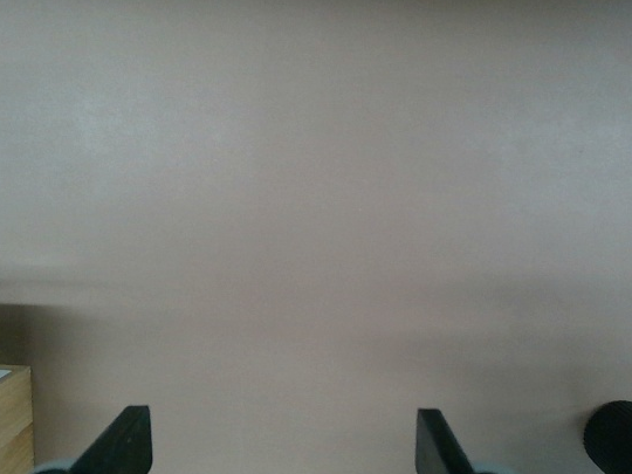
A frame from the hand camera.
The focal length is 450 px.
Prompt: Q: distance between the surface at (x=523, y=12) and the surface at (x=139, y=352) (m)?
Response: approx 0.602 metres

Prompt: What's the depth of the surface at (x=95, y=151) in this frame (m)?
Response: The surface at (x=95, y=151) sits about 0.530 metres away.

Prompt: Depth to the surface at (x=590, y=327), please. Give it in m.
Response: Roughly 0.550 metres from the viewpoint.

Prompt: How far from the camera would you say the surface at (x=617, y=25) is (m)?
Response: It's about 0.513 metres away.

Prompt: Is the surface at (x=139, y=352) less than 0.8 metres out from the lens?
Response: yes

